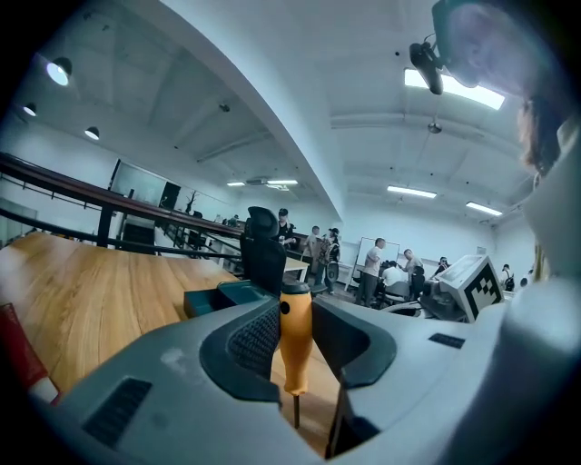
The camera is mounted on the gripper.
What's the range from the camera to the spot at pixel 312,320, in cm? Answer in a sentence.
The spot at pixel 312,320 appears at a camera distance of 9.3 cm.

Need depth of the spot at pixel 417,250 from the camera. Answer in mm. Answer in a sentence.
The spot at pixel 417,250 appears at a camera distance of 3217 mm.

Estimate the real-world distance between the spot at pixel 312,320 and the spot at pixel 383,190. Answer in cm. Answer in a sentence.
The actual distance between the spot at pixel 312,320 and the spot at pixel 383,190 is close to 471.8 cm.

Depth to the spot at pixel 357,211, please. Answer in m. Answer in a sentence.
Seen from the camera, the spot at pixel 357,211 lies at a depth of 4.148 m.

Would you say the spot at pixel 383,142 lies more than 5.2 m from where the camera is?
no

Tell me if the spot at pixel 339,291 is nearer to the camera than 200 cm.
no

